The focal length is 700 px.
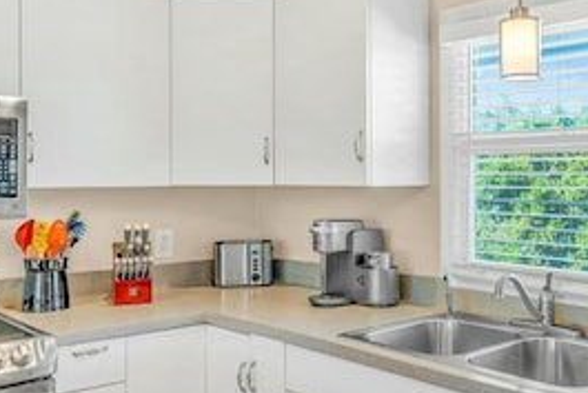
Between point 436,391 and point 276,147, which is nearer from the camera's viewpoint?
point 436,391

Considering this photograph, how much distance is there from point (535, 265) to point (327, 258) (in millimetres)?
849

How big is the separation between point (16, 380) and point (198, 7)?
1.55 meters

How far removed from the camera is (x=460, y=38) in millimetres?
2475

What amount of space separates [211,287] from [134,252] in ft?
1.50

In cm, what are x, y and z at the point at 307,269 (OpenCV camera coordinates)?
(7, 33, 319)

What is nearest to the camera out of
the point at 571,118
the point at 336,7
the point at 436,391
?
the point at 436,391

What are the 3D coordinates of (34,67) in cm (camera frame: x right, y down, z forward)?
(-89, -45, 264)

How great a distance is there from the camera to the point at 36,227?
2745 millimetres

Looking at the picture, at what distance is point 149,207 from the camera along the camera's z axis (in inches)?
128

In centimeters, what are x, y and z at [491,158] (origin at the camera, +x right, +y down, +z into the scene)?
(72, -14, 245)

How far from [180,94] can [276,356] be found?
1185 millimetres

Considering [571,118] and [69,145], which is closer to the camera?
[571,118]

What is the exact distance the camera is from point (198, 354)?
8.61 feet

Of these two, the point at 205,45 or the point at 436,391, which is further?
the point at 205,45

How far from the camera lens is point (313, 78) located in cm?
270

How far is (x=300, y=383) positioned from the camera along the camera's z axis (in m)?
2.24

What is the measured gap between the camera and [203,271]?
11.0 ft

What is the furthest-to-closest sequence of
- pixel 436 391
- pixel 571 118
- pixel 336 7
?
pixel 336 7, pixel 571 118, pixel 436 391

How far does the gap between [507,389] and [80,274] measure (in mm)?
2013

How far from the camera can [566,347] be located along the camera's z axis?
202cm

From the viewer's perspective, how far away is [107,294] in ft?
10.1

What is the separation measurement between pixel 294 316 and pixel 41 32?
4.41ft
